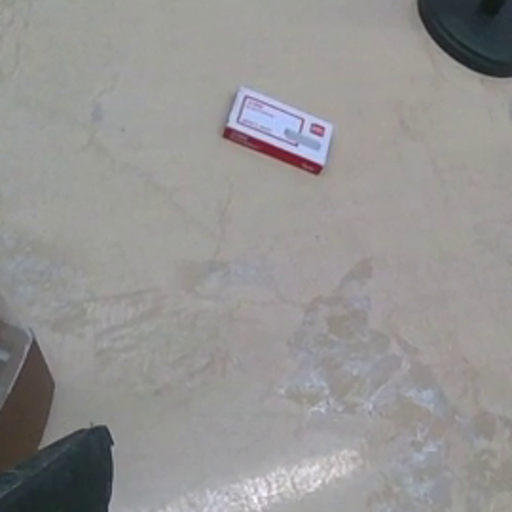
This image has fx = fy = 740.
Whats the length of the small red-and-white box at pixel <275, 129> 68 mm.
